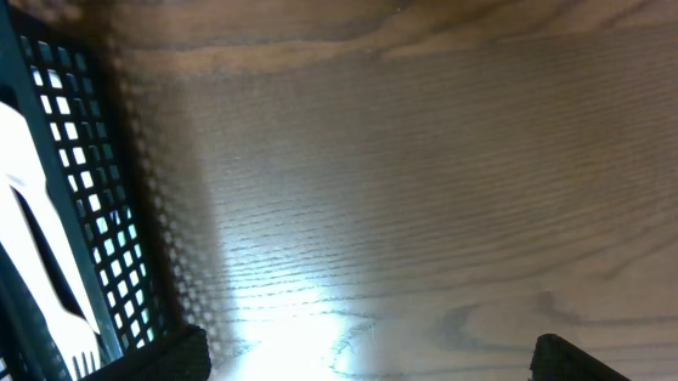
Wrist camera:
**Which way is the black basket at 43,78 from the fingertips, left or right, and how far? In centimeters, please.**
Left by 14.5cm

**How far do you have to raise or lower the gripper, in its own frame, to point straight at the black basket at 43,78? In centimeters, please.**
Up by 5.5cm

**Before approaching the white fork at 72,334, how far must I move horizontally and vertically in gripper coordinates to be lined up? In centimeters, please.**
Left by 19.7cm, down by 10.8cm

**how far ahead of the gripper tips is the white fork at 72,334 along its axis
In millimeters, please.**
130mm

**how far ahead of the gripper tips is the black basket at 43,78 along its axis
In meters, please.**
0.111m

